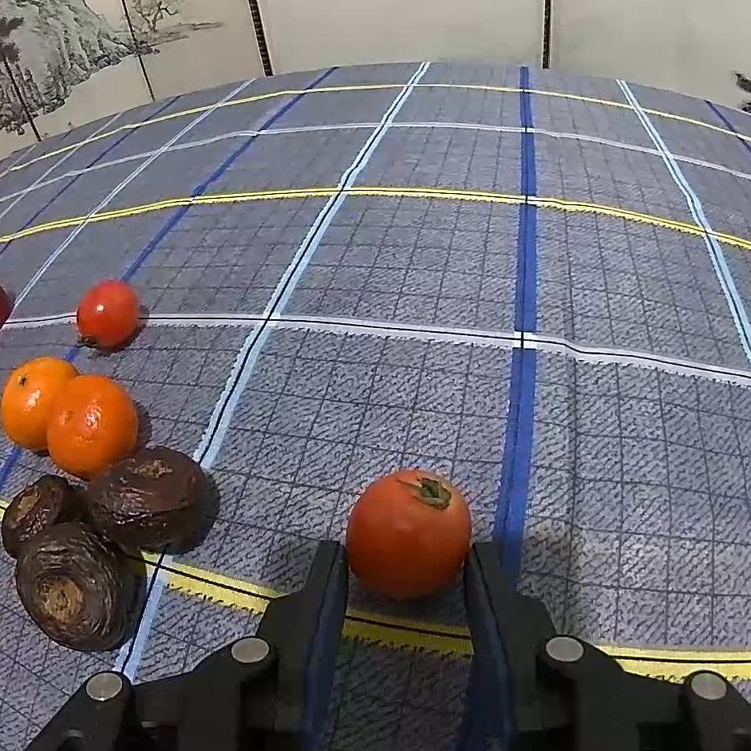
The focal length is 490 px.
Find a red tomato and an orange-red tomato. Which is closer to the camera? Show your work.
Red tomato: pixel (111, 306), depth ~ 18.3 cm
Orange-red tomato: pixel (408, 532), depth ~ 10.7 cm
Depths: 10.7 < 18.3
Closer to the camera: orange-red tomato
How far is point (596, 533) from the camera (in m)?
0.14
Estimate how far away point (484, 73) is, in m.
0.38
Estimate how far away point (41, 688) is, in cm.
11.5
